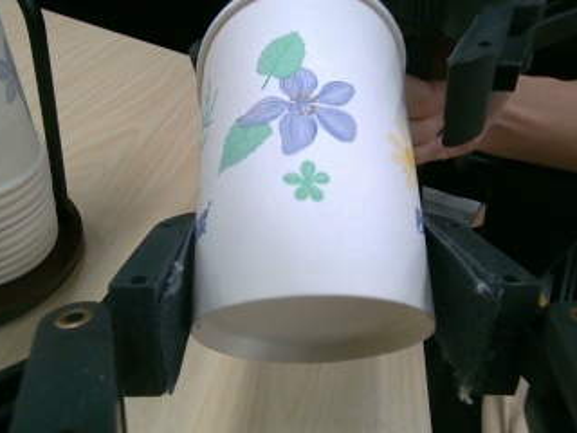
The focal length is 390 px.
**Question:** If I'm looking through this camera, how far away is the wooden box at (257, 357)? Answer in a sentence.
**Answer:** I can't answer that: there isn't a wooden box in the photo.

